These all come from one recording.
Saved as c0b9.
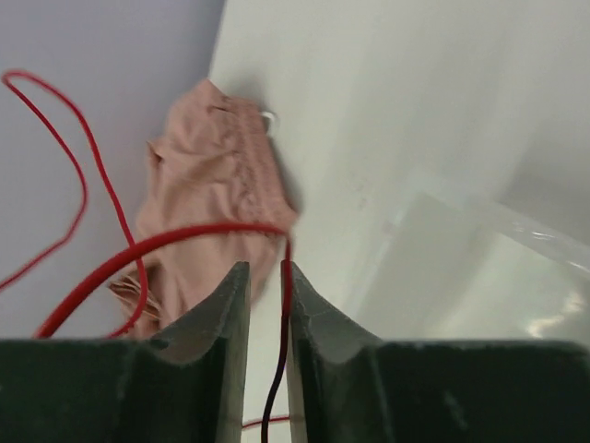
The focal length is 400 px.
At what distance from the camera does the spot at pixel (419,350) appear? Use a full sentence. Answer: The distance between the lens and the spot at pixel (419,350) is 3.5cm.
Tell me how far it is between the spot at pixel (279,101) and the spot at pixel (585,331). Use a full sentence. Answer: Going straight from the spot at pixel (279,101) to the spot at pixel (585,331) covers 32.5cm.
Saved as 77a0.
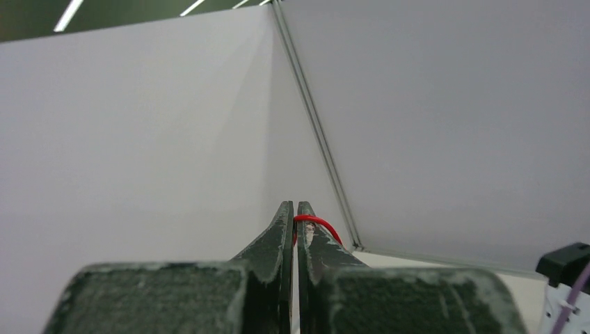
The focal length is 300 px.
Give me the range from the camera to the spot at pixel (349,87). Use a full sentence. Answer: Seen from the camera, the spot at pixel (349,87) lies at a depth of 94.3cm.
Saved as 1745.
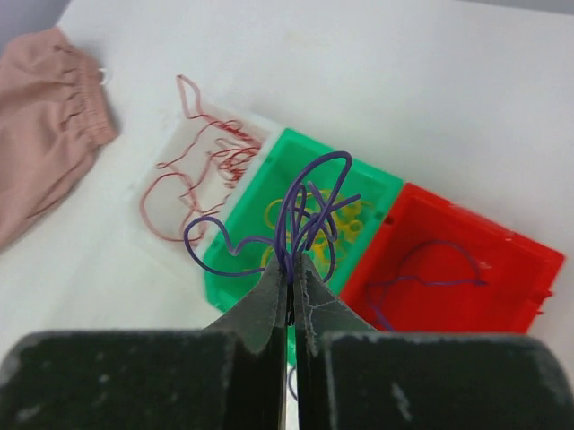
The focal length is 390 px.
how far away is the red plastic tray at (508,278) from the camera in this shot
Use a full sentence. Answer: The red plastic tray at (508,278) appears at a camera distance of 29.8cm.
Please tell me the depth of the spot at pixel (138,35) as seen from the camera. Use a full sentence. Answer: Relative to the camera, the spot at pixel (138,35) sits at a depth of 58.4cm.
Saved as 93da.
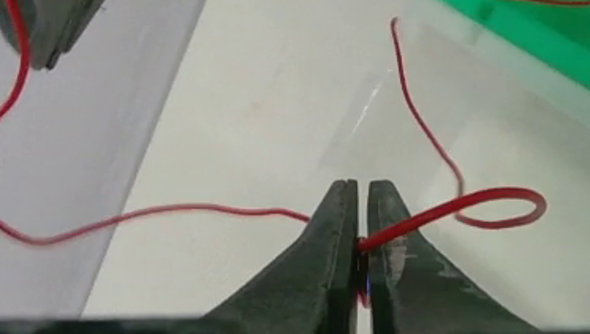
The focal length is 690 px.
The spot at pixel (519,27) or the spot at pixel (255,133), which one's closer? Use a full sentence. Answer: Looking at the spot at pixel (255,133) and the spot at pixel (519,27), what sits nearer the lens is the spot at pixel (519,27).
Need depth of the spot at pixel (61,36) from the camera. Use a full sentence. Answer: In camera coordinates, the spot at pixel (61,36) has a depth of 16.5cm.
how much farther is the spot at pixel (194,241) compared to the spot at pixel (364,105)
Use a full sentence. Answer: Seen from the camera, the spot at pixel (194,241) lies further off than the spot at pixel (364,105) by about 8.7cm.
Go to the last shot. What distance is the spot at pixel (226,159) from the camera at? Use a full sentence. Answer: From where the picture was taken, the spot at pixel (226,159) is about 45.5cm away.
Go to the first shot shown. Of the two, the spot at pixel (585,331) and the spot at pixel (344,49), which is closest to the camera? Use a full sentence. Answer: Comparing how far the spot at pixel (585,331) and the spot at pixel (344,49) are from the camera, the nearer is the spot at pixel (585,331).
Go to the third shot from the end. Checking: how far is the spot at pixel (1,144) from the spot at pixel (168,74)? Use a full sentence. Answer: A string stretched from the spot at pixel (1,144) to the spot at pixel (168,74) would measure 33.0cm.
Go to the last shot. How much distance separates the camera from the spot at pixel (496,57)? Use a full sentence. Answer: From where the picture was taken, the spot at pixel (496,57) is about 24.3cm away.
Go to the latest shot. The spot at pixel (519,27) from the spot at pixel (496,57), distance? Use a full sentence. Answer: Measured in 3D, the distance from the spot at pixel (519,27) to the spot at pixel (496,57) is 1.4cm.
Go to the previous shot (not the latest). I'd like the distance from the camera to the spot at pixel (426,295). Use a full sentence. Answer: The depth of the spot at pixel (426,295) is 34.4cm.
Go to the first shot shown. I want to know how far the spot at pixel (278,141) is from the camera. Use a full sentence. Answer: In camera coordinates, the spot at pixel (278,141) has a depth of 42.1cm.
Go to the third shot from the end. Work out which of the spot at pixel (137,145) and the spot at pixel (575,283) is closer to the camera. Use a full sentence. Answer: Looking at the spot at pixel (137,145) and the spot at pixel (575,283), the camera sits closer to the spot at pixel (575,283).
